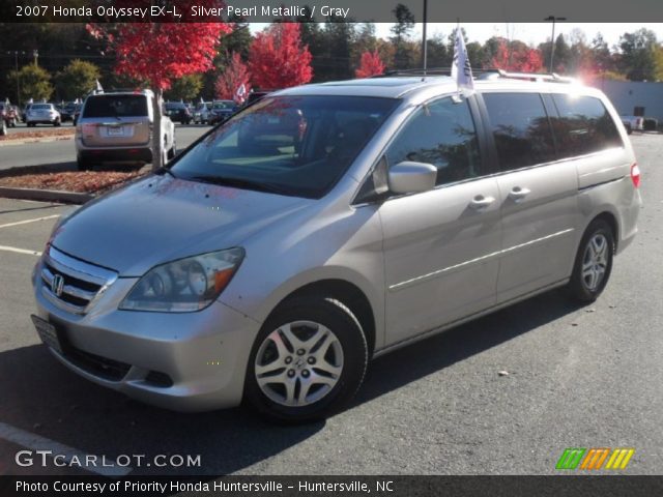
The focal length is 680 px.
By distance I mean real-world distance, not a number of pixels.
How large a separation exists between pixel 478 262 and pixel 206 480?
2.25m

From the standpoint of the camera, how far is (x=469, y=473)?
3248mm

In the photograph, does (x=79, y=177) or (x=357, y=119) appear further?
(x=79, y=177)

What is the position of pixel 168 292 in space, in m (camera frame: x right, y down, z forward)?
(-0.78, 0.21, 3.25)

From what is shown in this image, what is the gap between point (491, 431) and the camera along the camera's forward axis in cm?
366

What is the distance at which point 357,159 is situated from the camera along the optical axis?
394 cm

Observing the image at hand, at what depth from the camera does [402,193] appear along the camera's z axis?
3979mm

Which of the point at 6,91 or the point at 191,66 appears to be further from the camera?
the point at 6,91

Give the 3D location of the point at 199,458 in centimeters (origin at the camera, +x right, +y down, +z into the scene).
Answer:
(-65, 103, 335)

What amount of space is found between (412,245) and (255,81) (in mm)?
30555

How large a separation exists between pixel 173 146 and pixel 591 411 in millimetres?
14751

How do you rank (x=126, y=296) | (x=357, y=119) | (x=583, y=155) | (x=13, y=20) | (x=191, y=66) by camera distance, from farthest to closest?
(x=13, y=20) > (x=191, y=66) > (x=583, y=155) > (x=357, y=119) > (x=126, y=296)

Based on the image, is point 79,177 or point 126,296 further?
point 79,177

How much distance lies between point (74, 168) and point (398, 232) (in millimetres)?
13925

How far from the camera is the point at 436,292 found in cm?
423

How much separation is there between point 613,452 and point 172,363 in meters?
2.25

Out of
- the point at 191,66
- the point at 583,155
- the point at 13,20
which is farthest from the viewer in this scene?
the point at 13,20

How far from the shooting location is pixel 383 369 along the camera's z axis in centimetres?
451

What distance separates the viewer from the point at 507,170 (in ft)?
15.6

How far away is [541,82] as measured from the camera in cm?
550

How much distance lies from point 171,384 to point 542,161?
328cm

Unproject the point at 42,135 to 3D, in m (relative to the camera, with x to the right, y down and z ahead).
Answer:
(-13.53, -5.32, 31.98)

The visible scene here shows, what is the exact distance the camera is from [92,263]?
345cm
